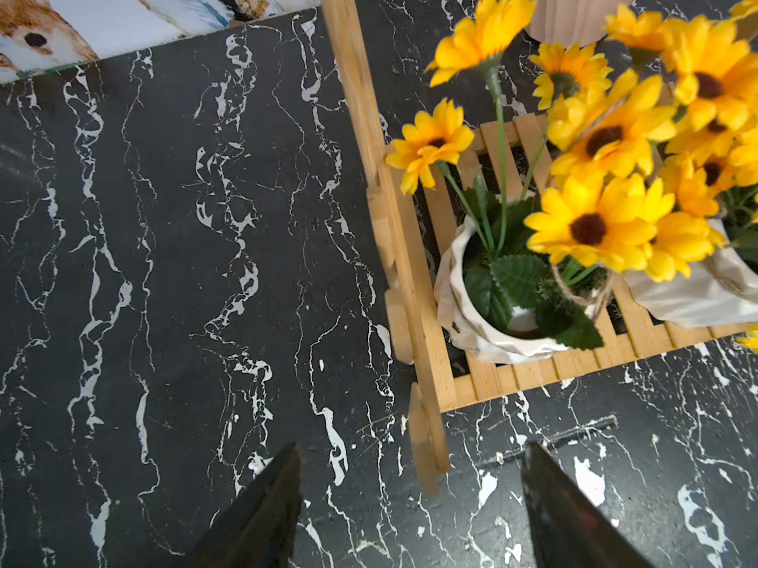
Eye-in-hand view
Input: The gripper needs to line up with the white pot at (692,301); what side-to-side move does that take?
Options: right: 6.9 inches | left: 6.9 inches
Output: right: 6.9 inches
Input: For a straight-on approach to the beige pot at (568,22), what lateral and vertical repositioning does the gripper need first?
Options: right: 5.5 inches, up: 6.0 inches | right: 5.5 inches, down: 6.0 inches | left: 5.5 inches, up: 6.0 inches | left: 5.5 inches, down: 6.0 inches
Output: right: 5.5 inches, up: 6.0 inches
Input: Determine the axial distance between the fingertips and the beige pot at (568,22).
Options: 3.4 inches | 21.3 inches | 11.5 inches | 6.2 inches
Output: 11.5 inches
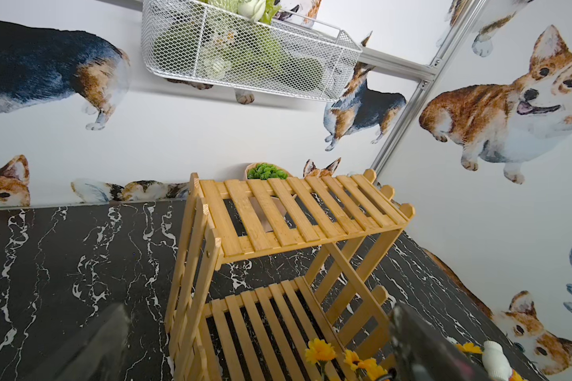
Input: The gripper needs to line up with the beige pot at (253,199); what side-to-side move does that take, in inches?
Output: left: 0.3 inches
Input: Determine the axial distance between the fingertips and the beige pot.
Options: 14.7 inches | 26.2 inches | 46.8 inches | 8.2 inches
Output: 8.2 inches
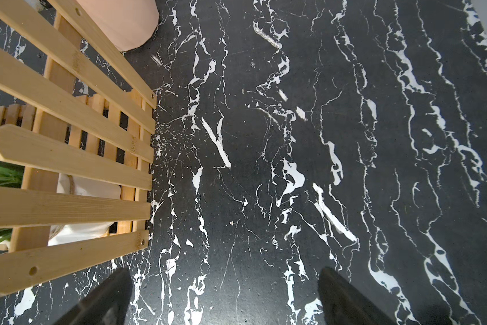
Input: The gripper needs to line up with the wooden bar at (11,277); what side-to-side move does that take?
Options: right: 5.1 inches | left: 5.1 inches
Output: left: 5.1 inches
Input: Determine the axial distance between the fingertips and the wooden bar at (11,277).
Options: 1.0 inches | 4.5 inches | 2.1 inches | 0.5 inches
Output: 0.5 inches
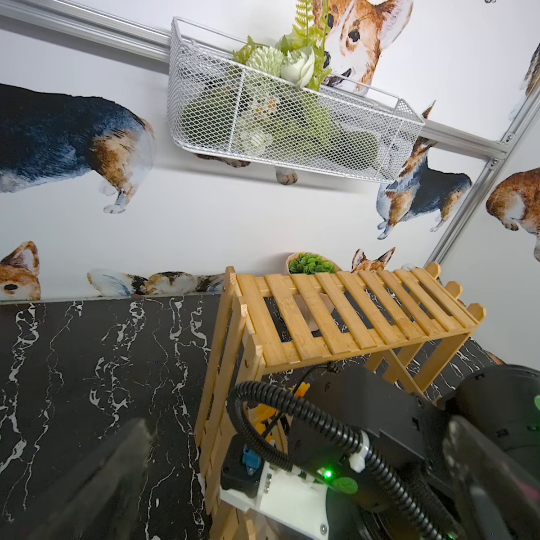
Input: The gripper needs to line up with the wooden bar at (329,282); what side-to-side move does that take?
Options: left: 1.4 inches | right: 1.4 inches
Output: right: 1.4 inches
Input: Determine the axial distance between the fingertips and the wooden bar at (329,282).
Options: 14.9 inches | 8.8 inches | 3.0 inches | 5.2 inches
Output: 8.8 inches
